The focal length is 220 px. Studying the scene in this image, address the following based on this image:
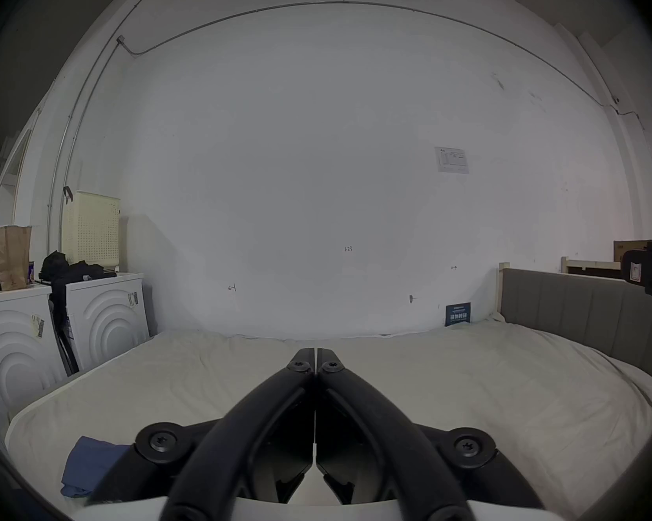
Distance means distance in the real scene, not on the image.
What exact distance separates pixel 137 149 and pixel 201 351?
153.5 cm

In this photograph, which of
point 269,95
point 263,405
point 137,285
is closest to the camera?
point 263,405

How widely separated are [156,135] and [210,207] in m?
0.806

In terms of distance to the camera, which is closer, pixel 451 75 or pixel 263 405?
pixel 263 405

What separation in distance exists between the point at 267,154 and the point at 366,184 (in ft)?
1.878

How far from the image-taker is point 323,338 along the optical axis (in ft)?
3.809

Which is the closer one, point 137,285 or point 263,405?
point 263,405

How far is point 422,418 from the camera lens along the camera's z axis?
45.8cm

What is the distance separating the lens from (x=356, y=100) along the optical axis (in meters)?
1.106

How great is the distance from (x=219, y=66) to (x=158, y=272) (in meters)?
1.540

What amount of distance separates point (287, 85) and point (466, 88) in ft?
4.159

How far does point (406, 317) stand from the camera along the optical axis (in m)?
1.155

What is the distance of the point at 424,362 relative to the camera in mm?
762

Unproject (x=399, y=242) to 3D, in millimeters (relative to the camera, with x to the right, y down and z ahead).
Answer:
(389, -94, 1145)

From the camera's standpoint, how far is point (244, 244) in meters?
1.155

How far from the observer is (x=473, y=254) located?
3.744 ft

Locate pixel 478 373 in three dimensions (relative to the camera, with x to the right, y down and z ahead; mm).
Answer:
(527, 396, 596)

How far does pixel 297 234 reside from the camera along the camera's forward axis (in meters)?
1.149

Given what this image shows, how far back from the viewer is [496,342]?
2.549 ft

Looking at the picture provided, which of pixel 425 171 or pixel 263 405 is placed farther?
pixel 425 171

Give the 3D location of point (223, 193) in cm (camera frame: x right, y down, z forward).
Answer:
(-58.3, -38.1, 114.6)

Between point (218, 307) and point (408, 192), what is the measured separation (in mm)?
1245

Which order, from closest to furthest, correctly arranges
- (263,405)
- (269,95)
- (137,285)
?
1. (263,405)
2. (137,285)
3. (269,95)
